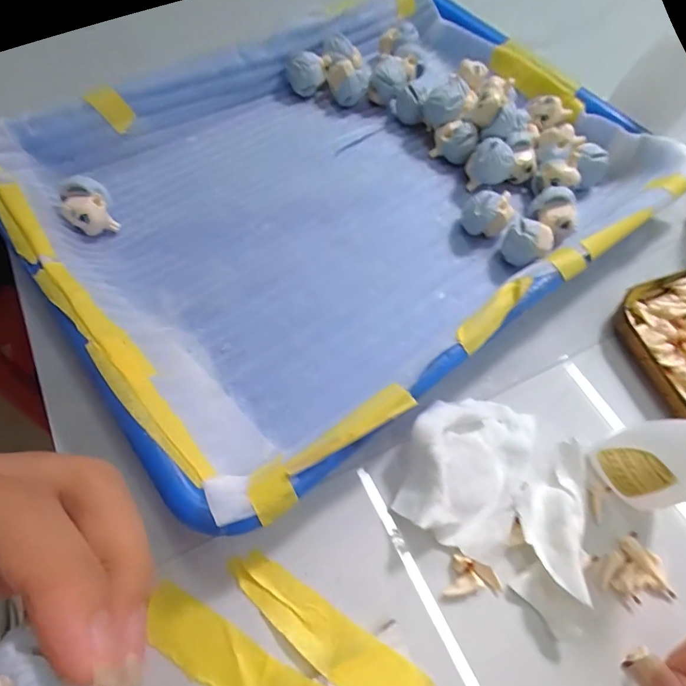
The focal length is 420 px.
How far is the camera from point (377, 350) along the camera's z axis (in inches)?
8.22

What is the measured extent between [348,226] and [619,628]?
0.736ft

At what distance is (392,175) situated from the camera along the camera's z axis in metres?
0.26

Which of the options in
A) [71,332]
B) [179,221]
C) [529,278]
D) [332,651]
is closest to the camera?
[332,651]

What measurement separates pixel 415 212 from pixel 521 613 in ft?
0.68

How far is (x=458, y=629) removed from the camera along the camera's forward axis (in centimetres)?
15.6

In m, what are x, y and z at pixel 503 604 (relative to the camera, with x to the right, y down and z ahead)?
(0.064, 0.104, 0.160)

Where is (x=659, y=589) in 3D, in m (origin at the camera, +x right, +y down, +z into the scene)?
(0.129, 0.101, 0.164)

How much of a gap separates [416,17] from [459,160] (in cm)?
14.6

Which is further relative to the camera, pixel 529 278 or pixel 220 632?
pixel 529 278

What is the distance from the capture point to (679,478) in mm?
153

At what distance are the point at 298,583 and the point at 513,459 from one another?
106 millimetres

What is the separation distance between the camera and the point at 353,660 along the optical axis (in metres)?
0.15

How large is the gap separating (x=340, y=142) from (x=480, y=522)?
0.24 m

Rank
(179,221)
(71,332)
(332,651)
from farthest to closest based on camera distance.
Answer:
(179,221) > (71,332) > (332,651)

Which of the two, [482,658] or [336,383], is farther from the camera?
[336,383]

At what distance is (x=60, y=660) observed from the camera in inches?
3.09

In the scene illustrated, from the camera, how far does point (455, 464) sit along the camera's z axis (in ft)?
0.56

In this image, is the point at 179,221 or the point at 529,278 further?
the point at 179,221

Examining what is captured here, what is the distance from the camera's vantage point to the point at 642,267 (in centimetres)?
24.9

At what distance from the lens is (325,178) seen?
25.1 cm

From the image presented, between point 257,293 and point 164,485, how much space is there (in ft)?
0.35

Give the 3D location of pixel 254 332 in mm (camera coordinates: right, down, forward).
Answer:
(-45, -5, 211)
